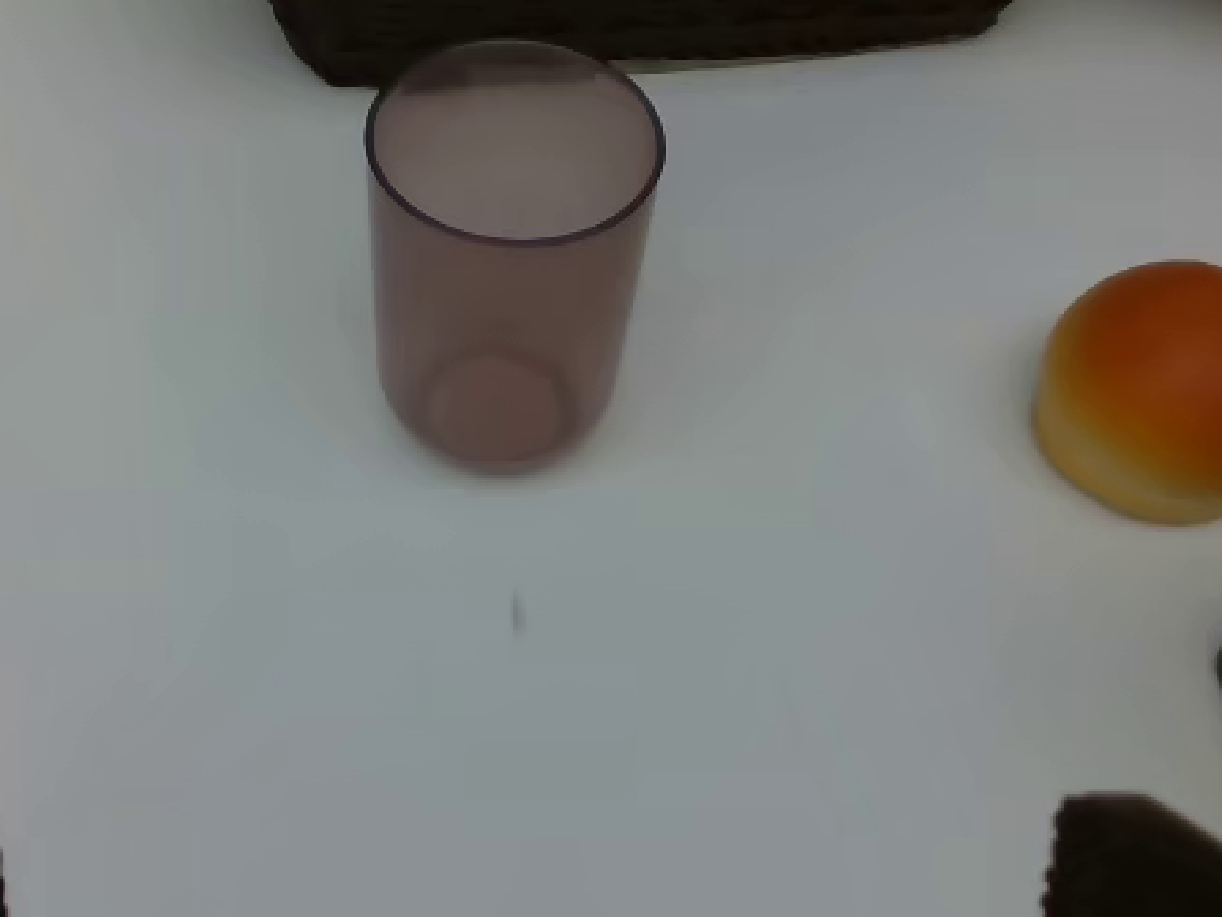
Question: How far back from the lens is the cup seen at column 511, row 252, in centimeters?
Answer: 35.2 cm

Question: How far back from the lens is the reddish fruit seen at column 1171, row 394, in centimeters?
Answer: 40.4 cm

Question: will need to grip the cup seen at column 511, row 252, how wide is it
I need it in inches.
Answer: 2.5 in

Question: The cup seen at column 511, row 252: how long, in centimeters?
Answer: 10.6 cm

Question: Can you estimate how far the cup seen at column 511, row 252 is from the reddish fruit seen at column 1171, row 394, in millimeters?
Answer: 171 mm

